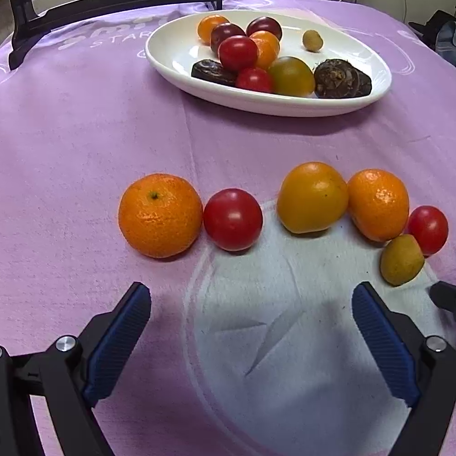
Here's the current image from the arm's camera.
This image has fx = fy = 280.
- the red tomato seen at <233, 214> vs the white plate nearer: The red tomato.
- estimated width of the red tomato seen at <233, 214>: 1 in.
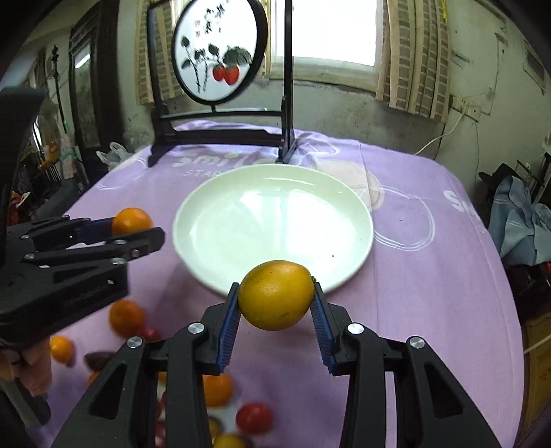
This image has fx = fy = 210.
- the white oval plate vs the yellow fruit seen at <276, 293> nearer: The yellow fruit.
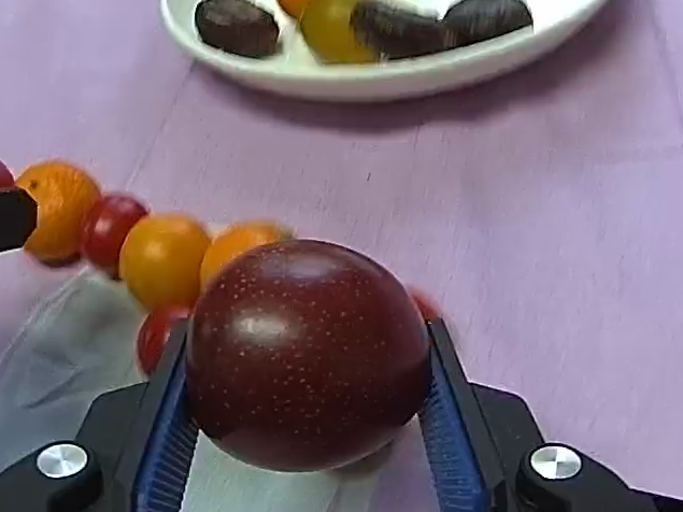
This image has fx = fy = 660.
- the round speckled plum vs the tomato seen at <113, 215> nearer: The round speckled plum.
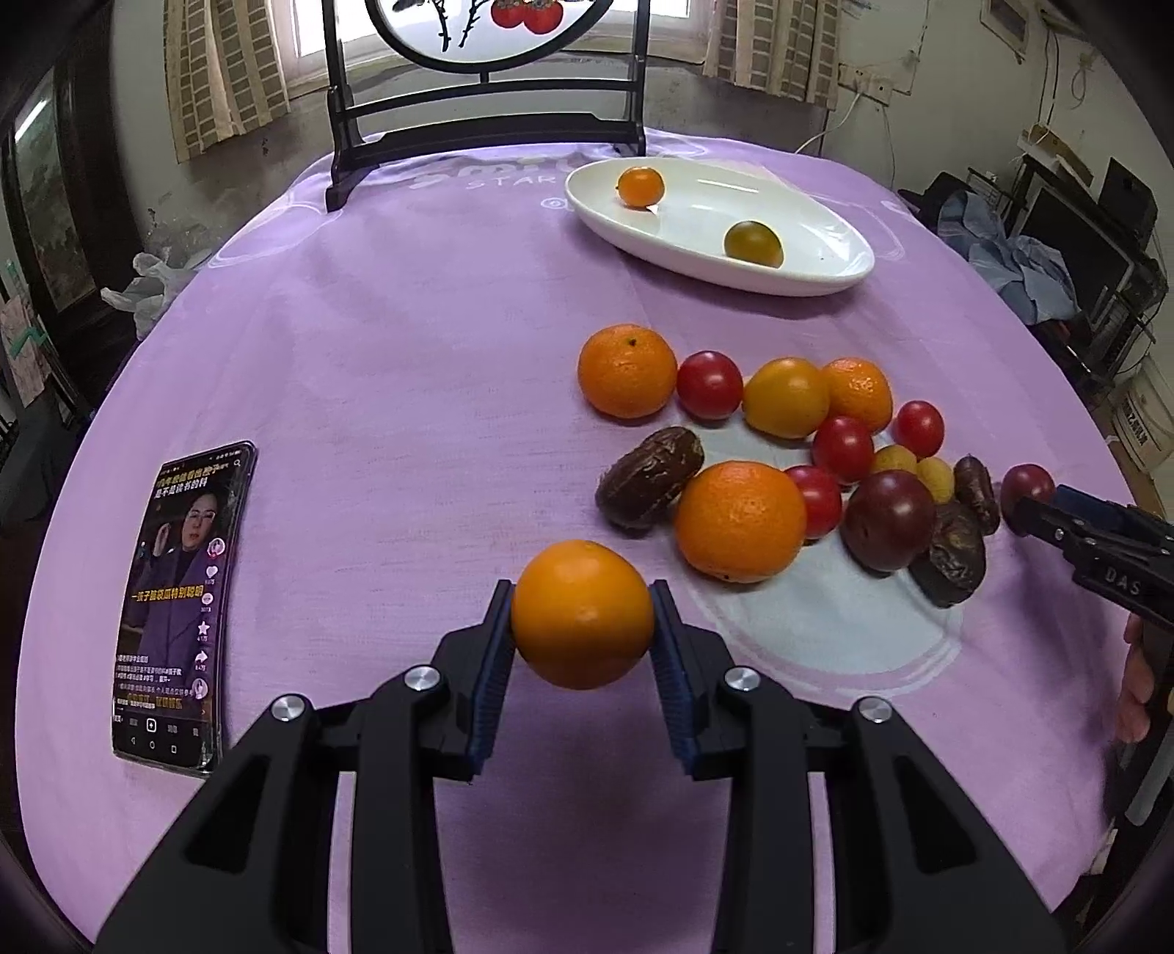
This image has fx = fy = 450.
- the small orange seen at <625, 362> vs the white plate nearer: The small orange.
